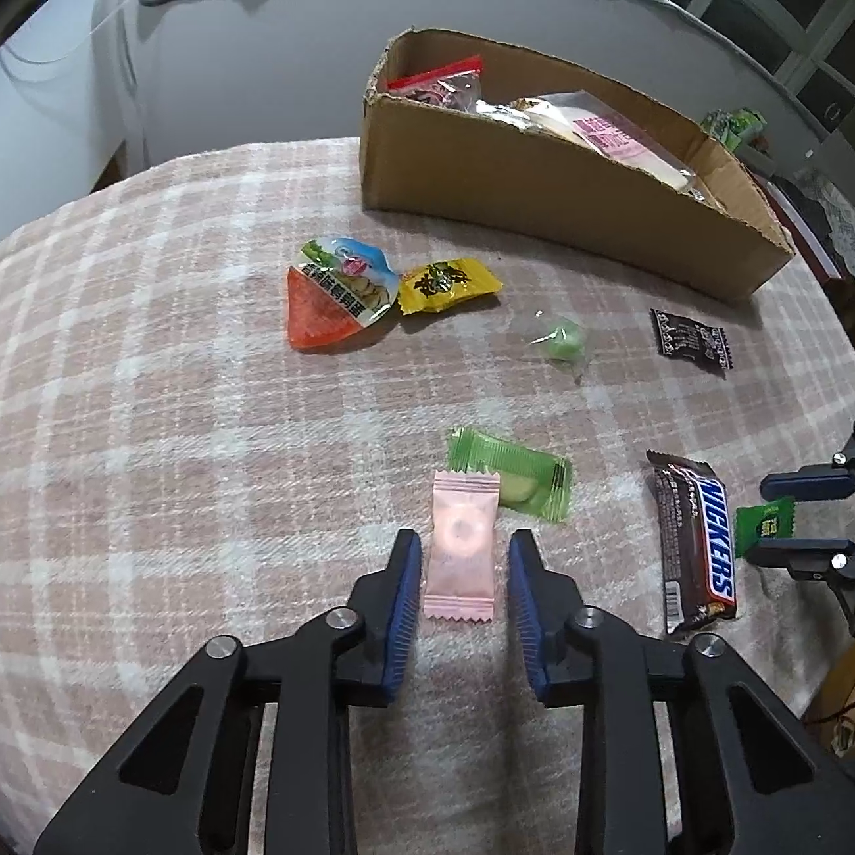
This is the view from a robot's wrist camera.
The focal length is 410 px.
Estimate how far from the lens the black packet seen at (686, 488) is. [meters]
0.139 m.
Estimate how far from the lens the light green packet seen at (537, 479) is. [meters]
0.143 m.
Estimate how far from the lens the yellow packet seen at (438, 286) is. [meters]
0.154 m.
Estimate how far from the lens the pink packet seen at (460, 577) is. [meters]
0.122 m.
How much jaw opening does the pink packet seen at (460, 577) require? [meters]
0.019 m.
